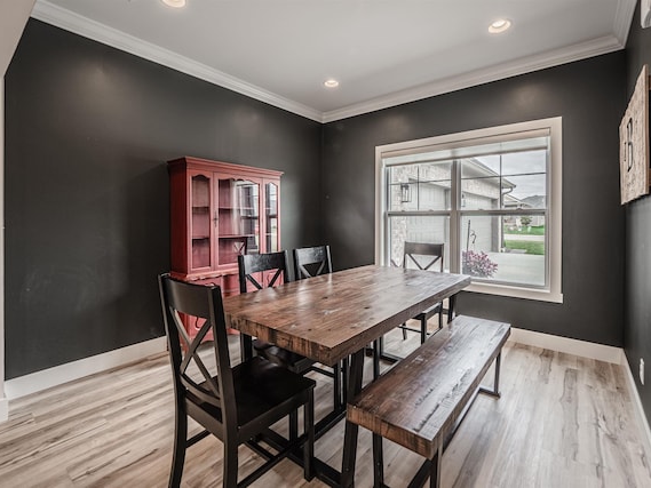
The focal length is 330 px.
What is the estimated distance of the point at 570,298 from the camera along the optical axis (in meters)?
3.04

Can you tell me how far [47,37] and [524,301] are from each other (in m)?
4.57

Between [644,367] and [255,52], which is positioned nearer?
[644,367]

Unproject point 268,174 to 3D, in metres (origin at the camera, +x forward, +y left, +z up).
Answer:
(3.63, 0.63, 0.77)

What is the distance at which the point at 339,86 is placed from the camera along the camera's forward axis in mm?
3747

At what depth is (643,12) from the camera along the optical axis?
168 cm

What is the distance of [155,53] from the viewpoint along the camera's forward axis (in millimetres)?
2913

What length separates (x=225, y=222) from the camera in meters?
3.37

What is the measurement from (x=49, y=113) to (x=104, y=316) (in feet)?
5.19

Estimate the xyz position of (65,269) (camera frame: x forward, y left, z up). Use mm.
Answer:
(2493, 1967, -190)

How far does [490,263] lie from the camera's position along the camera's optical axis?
11.8 feet

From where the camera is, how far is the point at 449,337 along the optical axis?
6.87ft

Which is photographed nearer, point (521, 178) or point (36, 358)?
point (36, 358)

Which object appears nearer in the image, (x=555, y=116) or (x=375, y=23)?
(x=375, y=23)

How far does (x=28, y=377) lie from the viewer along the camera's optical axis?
92.1 inches

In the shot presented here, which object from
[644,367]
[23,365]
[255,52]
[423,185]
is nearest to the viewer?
[644,367]

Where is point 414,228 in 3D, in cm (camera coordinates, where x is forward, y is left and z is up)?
(415, -112, 20)

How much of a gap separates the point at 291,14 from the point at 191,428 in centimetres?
291

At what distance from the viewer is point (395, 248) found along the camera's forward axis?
4352 mm

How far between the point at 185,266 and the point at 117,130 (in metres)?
1.26

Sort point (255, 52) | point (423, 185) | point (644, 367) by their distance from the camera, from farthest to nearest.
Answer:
point (423, 185)
point (255, 52)
point (644, 367)

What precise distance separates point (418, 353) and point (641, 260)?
1570 millimetres

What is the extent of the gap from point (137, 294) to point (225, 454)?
6.97 ft
